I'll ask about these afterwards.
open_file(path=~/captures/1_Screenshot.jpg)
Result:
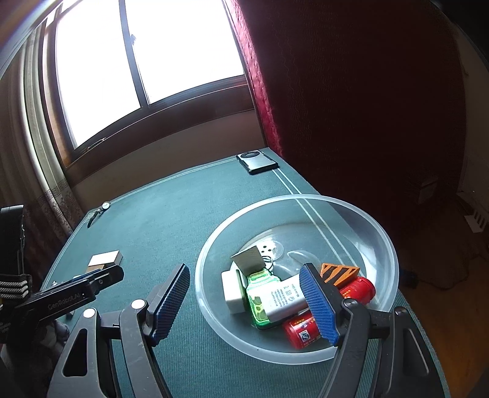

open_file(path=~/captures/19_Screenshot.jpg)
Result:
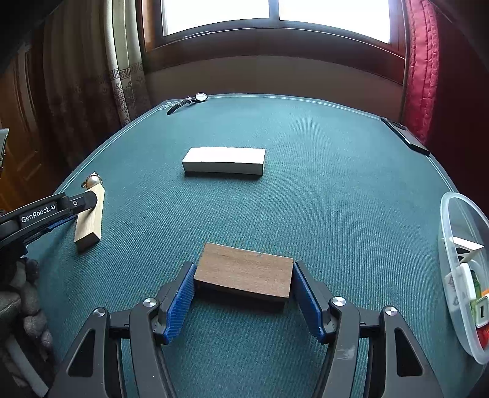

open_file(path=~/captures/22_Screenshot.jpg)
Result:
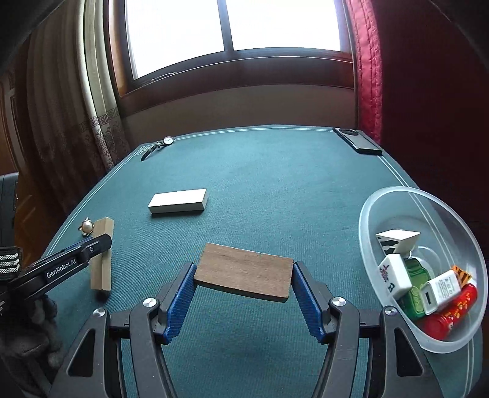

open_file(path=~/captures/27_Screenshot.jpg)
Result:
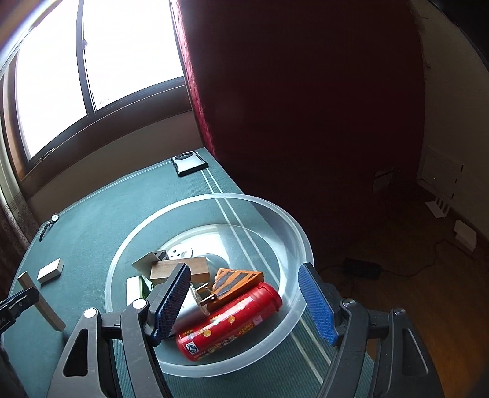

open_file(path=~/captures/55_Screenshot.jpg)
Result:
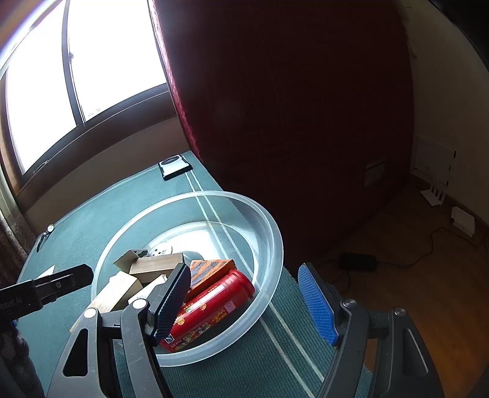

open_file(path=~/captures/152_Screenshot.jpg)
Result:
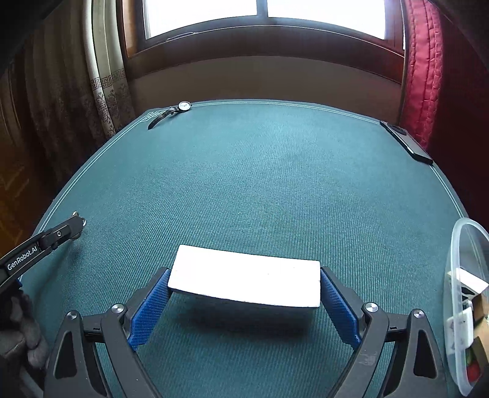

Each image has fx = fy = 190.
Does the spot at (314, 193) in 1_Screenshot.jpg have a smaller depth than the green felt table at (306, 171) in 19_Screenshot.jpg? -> No
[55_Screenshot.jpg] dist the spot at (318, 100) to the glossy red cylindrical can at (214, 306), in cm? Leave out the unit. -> 71.0
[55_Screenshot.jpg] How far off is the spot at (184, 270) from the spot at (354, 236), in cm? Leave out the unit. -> 110.9
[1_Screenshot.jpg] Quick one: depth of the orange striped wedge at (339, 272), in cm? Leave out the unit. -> 16.3
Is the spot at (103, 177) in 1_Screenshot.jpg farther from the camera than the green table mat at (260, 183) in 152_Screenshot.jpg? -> Yes
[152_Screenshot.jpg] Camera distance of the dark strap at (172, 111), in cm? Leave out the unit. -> 35.8
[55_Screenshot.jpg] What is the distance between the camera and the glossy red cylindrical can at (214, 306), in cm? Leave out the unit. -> 13.3
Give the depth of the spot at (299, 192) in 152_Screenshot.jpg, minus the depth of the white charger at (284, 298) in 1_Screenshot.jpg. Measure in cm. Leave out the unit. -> 4.2
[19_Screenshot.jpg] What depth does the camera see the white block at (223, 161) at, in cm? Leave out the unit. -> 19.0
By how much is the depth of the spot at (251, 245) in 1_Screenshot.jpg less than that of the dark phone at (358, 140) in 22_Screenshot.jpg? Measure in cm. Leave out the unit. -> 12.4
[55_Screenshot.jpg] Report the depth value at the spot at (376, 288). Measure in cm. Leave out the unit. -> 70.2
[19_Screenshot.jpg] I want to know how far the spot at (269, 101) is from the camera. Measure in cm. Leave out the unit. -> 38.4
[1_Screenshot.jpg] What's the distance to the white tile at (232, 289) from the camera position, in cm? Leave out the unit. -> 17.6
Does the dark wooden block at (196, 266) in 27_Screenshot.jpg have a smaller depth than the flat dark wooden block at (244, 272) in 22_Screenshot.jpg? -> No
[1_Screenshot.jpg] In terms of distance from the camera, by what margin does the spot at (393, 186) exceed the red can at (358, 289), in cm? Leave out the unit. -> 48.2
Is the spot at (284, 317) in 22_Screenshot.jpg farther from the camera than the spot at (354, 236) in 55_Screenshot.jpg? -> No
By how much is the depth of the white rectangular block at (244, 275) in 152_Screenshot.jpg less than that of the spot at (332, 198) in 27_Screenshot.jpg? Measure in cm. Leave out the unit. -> 65.2
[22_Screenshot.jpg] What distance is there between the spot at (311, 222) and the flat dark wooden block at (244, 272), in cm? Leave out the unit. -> 13.9
